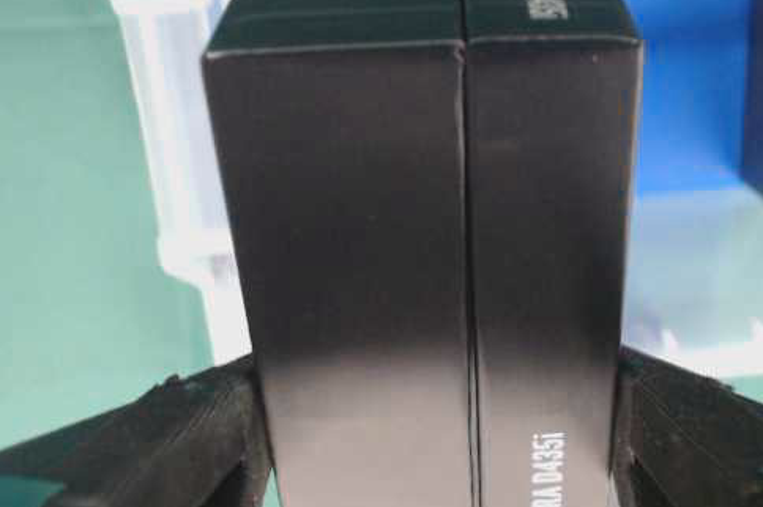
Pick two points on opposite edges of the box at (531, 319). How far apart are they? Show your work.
Actual span: about 2.0 cm
Edges: (475, 320), (620, 318)
Span in pixels = sqrt((620 - 475)^2 + (320 - 318)^2) = 145 px
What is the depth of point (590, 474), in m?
0.151
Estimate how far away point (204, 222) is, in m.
0.292
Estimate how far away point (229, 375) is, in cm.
14.4
